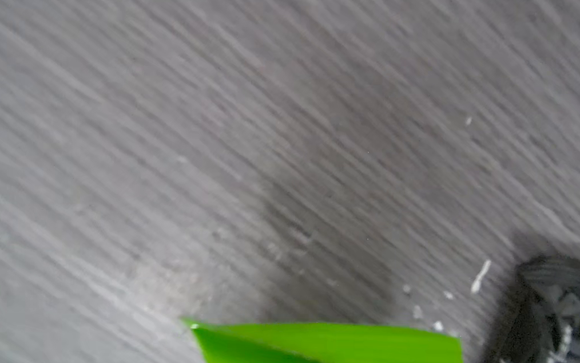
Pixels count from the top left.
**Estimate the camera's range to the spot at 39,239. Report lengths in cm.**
10.3 centimetres

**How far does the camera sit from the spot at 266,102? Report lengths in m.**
0.095 metres

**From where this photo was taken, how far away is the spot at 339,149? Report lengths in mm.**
97 millimetres

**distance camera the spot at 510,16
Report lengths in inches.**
3.6 inches

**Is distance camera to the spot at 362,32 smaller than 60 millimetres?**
No

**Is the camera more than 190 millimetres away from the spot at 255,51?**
No

